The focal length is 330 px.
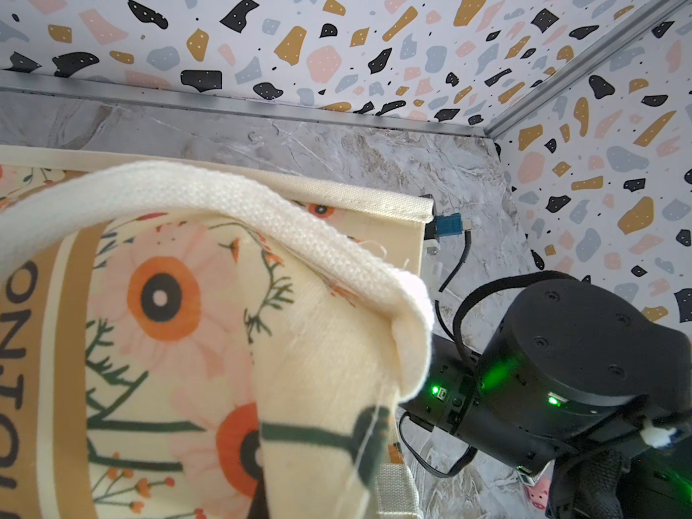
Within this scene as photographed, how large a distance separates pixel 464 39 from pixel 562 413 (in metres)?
0.550

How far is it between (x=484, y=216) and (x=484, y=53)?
264 millimetres

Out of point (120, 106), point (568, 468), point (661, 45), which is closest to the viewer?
point (568, 468)

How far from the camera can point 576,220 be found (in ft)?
2.563

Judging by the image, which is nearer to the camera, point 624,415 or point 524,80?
point 624,415

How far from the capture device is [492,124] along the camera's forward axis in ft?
2.778

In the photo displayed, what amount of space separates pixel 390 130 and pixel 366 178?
124 mm

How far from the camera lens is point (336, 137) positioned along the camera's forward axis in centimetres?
55.3

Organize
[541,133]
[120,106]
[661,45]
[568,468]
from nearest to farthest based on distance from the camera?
[568,468], [120,106], [661,45], [541,133]

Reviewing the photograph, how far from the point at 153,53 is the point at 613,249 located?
2.800ft

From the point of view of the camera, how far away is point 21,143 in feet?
0.990

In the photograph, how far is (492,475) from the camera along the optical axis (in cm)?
53.4

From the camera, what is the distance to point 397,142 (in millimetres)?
634

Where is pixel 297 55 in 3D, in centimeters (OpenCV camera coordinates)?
(-7.1, -25.8, 46.5)

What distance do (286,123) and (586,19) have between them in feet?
1.681

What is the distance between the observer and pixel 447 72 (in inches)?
24.29

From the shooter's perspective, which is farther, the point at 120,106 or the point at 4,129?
the point at 120,106

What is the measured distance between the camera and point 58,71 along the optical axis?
13.77 inches

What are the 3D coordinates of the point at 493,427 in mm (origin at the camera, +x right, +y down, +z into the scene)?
(85, 94, 206)

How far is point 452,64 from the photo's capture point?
60.5 centimetres

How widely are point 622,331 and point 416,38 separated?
47.7 centimetres

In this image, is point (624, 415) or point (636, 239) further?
point (636, 239)

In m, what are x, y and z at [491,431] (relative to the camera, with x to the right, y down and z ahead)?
(0.085, 0.097, 0.208)
